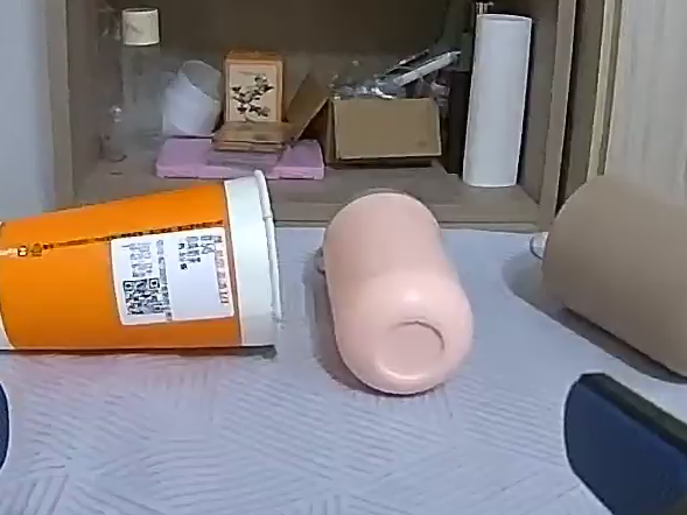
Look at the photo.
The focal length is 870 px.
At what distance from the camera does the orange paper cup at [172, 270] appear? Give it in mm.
369 millimeters
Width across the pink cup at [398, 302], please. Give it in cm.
5.5 centimeters
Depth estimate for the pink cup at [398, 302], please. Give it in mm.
358 millimeters
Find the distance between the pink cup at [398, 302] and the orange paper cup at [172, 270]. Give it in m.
0.097 meters
